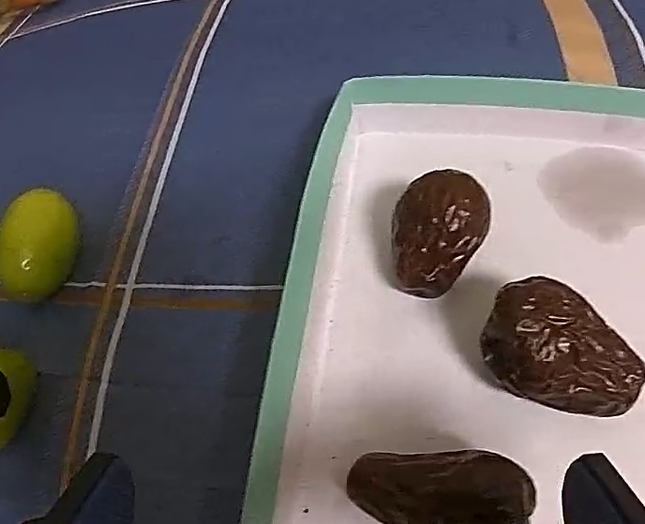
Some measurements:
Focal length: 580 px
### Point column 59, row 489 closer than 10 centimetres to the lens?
no

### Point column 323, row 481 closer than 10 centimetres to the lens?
no

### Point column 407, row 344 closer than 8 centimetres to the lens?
no

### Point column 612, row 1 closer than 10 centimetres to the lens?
no

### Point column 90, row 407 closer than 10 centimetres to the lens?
no

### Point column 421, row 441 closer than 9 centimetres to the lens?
no

